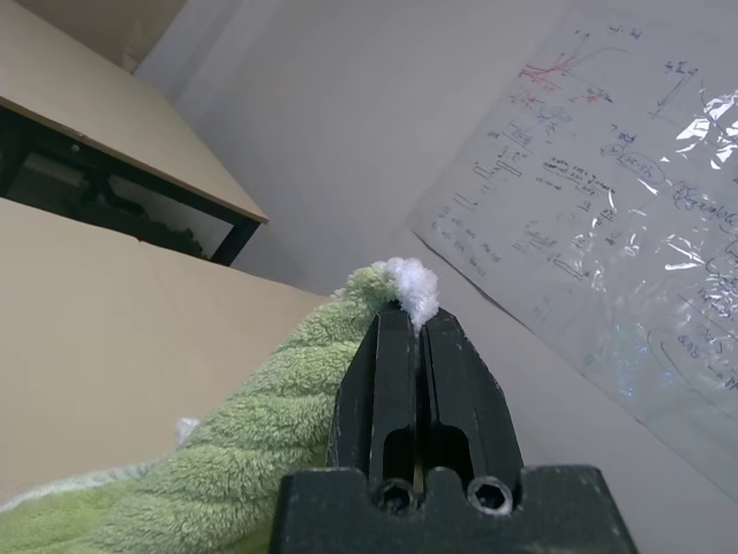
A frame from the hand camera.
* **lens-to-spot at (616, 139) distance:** 1.39 meters
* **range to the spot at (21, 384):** 0.39 meters
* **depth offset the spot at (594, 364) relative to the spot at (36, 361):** 0.88 meters
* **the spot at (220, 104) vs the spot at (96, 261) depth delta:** 1.90 meters
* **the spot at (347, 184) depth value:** 1.92 meters
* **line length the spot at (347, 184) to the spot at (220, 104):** 1.11 meters
